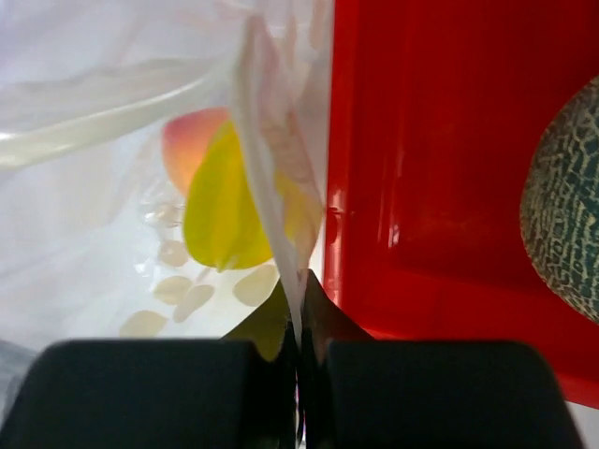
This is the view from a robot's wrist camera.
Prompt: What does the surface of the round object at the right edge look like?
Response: It is covered in a fine, pale net-like pattern over a dark green-grey skin.

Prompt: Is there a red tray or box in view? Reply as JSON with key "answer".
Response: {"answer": "yes"}

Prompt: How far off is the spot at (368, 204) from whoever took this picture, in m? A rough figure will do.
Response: In this image, the depth of the spot at (368, 204) is roughly 0.23m.

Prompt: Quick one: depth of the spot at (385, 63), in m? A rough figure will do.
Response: Along the camera's viewing axis, the spot at (385, 63) is 0.21m out.

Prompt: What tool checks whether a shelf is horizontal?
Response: A spirit level

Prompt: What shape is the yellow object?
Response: It is a rounded, somewhat oval shape that narrows towards the top.

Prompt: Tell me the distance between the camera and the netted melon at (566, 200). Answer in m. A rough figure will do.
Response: Seen from the camera, the netted melon at (566, 200) lies at a depth of 0.13m.

